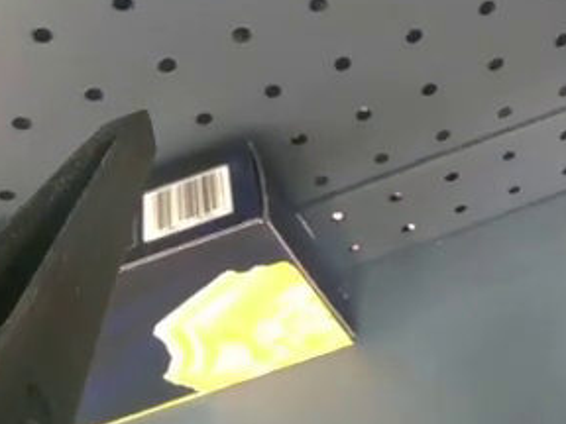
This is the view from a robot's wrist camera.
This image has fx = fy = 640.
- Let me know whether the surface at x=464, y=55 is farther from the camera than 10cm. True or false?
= True.
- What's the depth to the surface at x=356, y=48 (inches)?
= 8.1
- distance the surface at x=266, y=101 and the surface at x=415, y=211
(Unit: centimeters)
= 9.3
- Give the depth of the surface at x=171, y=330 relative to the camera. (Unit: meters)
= 0.246
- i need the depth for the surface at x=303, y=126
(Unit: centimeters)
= 23.0
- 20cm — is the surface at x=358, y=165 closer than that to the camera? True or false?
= False.
